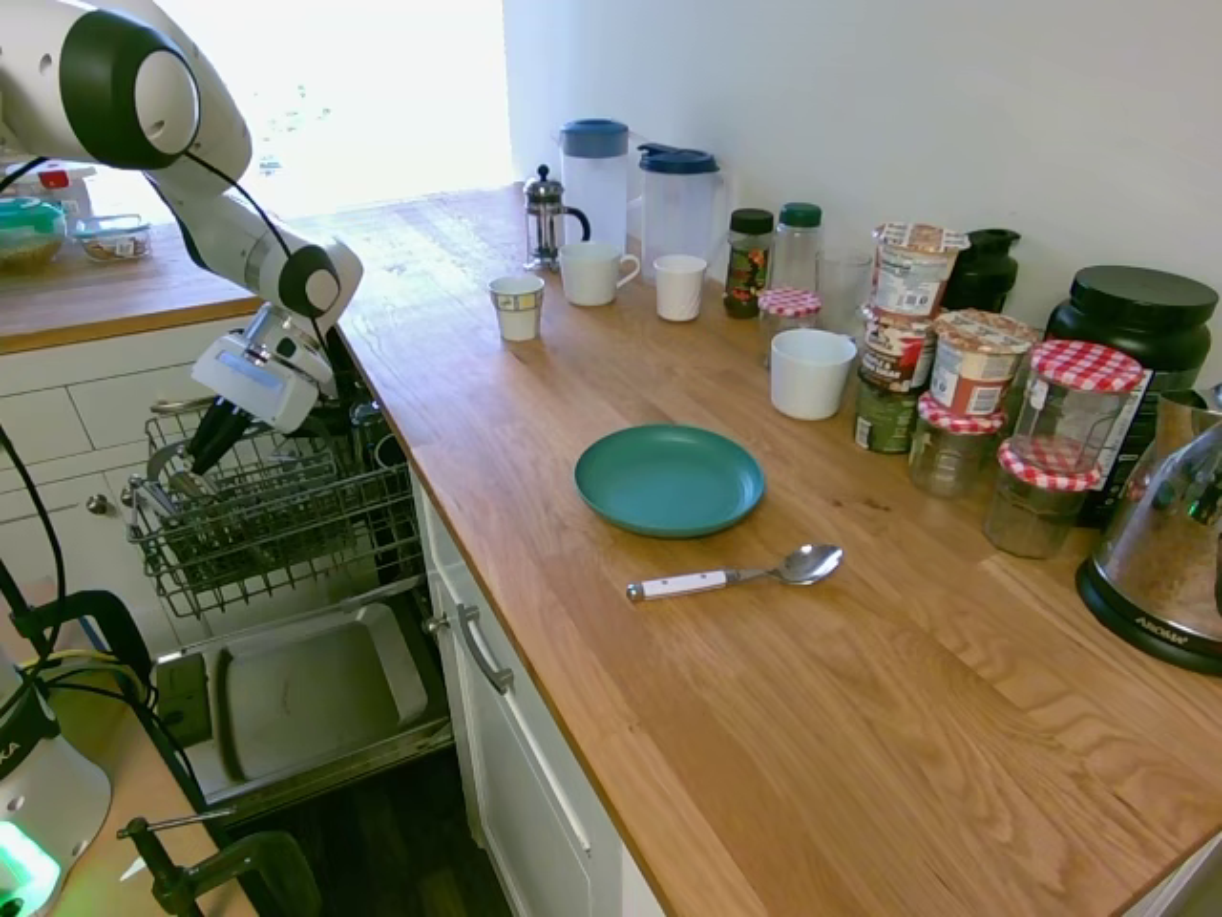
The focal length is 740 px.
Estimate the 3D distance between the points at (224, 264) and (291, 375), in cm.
14.9
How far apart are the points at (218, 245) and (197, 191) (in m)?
0.198
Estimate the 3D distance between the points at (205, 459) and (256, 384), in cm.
11.7
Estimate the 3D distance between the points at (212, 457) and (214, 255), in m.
0.255
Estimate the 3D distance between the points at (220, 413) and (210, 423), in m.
0.017
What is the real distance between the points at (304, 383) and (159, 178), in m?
0.305
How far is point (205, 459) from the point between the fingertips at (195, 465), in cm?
2.0
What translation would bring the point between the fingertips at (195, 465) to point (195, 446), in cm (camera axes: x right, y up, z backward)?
0.1, 2.5, 0.2
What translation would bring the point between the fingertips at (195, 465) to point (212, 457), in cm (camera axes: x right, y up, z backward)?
2.3, 1.0, 0.2
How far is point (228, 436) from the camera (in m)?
0.961
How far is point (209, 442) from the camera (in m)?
0.954
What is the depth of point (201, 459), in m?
0.951
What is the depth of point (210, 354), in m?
1.012
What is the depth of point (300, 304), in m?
0.909
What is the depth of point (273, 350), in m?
0.941
